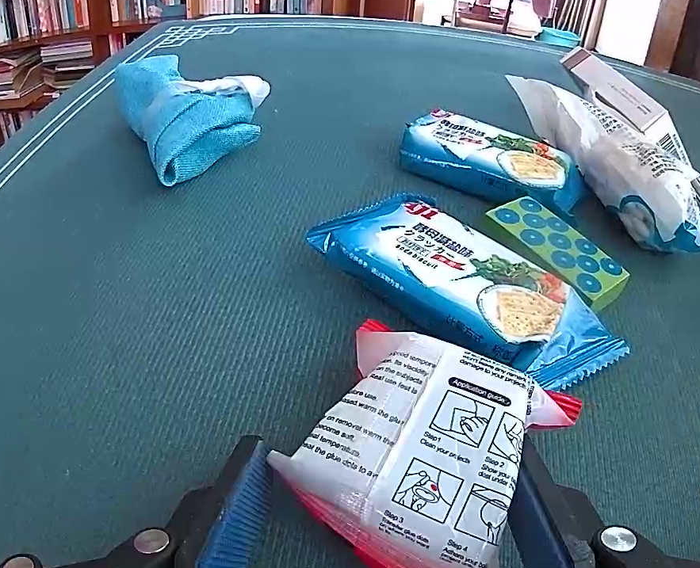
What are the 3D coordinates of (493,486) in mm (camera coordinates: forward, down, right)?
(90, 41, 29)

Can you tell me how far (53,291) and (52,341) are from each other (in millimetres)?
29

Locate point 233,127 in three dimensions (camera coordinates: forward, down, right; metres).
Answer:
(0.233, -0.079, -0.059)

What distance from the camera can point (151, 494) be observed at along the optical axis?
0.122 meters

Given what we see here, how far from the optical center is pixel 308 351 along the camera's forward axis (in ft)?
0.526

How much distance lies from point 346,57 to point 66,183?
0.242m

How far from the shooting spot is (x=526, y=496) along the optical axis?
87 mm

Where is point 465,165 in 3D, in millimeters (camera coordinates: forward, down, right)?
(217, -55, 53)

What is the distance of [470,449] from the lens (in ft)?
0.314

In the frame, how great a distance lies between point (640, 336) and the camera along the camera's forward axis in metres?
0.166

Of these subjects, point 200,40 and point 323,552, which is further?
point 200,40

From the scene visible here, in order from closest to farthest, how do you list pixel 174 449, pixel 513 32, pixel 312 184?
1. pixel 174 449
2. pixel 312 184
3. pixel 513 32

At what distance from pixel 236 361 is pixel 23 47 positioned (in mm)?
1923

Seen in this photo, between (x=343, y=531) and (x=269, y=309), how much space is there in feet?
0.307

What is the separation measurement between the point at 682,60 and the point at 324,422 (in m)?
1.108

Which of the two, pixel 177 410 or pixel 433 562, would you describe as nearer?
pixel 433 562

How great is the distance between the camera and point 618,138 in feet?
0.677

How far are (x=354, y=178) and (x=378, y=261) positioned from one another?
88 millimetres

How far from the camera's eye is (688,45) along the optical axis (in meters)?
0.753

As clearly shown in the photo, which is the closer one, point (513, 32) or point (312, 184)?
point (312, 184)

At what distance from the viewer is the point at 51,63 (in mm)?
1372

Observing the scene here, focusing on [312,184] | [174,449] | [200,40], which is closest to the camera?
[174,449]

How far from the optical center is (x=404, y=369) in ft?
0.364
